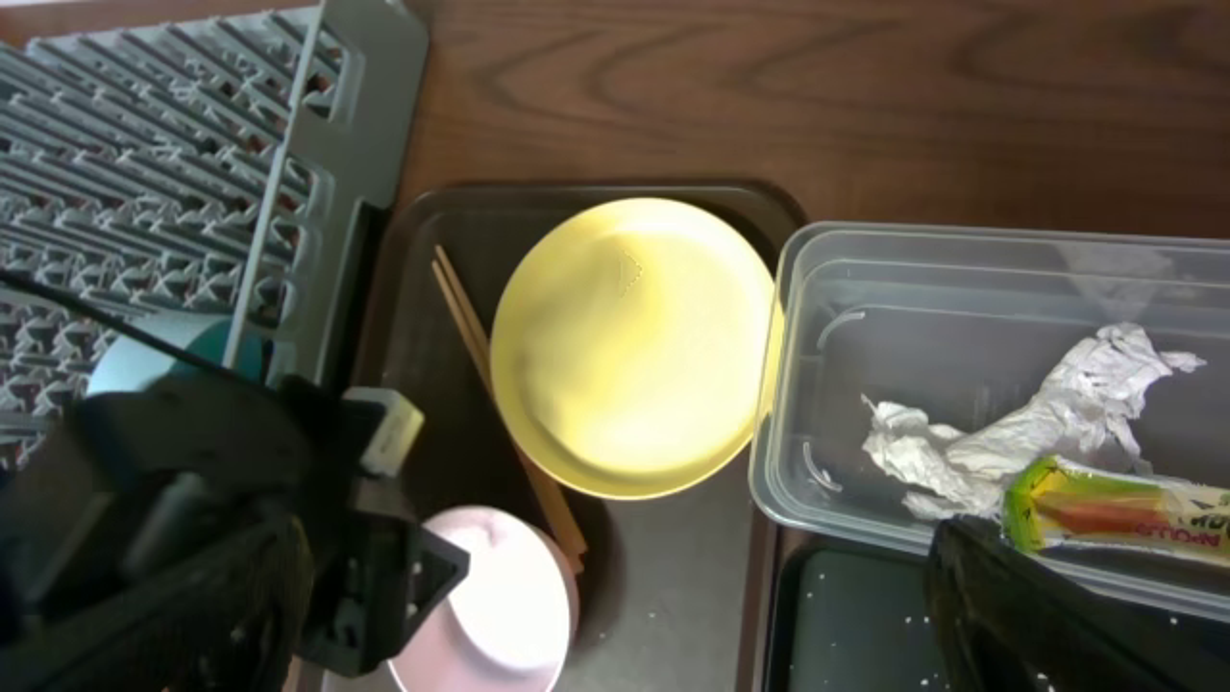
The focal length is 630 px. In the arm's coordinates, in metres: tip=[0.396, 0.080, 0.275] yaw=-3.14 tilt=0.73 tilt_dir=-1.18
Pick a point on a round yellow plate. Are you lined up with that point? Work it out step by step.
Round yellow plate: at (629, 333)
Spot straight below the gripper: (768, 516)
Error right in the image ≈ -0.083 m
Error up in the image ≈ 0.112 m
Image right, in the arm's axes = (cos(yaw), sin(yaw)) = (cos(-3.14), sin(-3.14)) = (-1.000, -0.002)
Image up, in the arm's axes = (-sin(yaw), cos(yaw)) = (0.002, -1.000)
Move = error right * image right + error up * image up = -0.083 * (-1.000, -0.002) + 0.112 * (0.002, -1.000) = (0.083, -0.112) m
New position = tip + move = (0.396, 0.080) + (0.083, -0.112) = (0.479, -0.032) m
Distance to move = sqrt(0.083^2 + (-0.112)^2) = 0.139 m
Lined up (within 0.02 m)? 0.139 >= 0.02, so no
